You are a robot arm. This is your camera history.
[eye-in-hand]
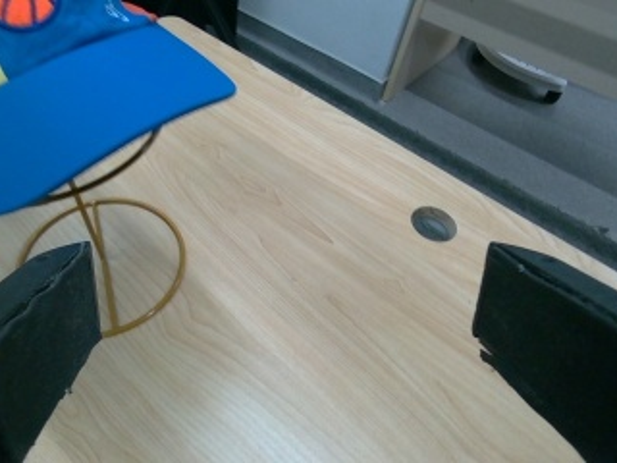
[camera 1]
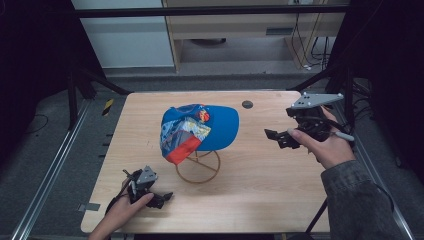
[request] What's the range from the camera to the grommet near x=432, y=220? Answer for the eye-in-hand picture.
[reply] The depth is 46.0 centimetres.
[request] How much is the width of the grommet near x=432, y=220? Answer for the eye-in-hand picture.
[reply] Maybe 4.7 centimetres.
